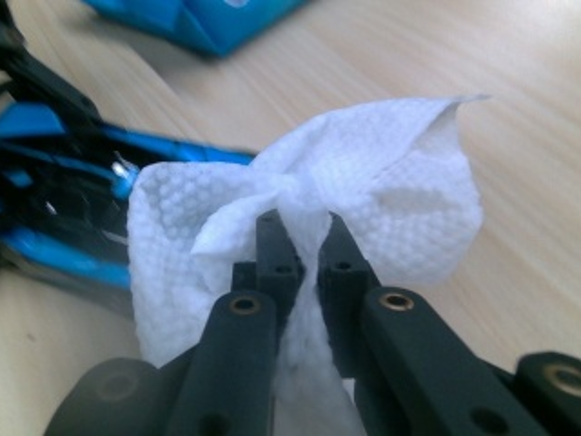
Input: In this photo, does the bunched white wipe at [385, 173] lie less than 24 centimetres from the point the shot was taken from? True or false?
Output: true
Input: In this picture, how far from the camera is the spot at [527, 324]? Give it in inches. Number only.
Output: 5.3
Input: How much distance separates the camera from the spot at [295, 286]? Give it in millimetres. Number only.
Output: 71
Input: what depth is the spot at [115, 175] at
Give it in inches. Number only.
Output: 4.9
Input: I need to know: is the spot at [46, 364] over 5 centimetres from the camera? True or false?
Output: true
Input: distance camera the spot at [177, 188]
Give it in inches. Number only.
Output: 3.6
